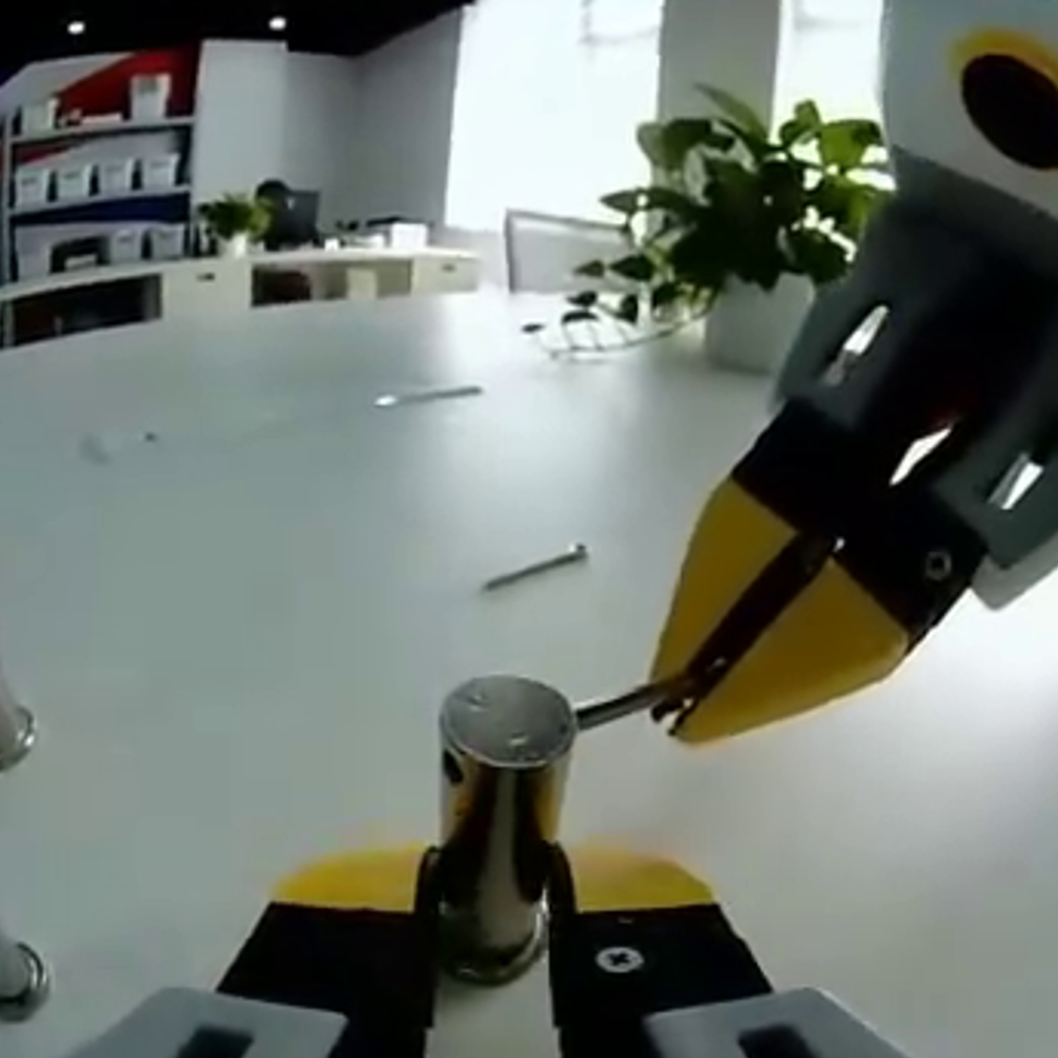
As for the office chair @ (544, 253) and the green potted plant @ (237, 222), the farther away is the green potted plant.
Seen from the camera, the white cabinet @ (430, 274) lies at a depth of 3.060 m.
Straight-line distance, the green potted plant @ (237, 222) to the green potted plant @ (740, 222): 2.835 m.
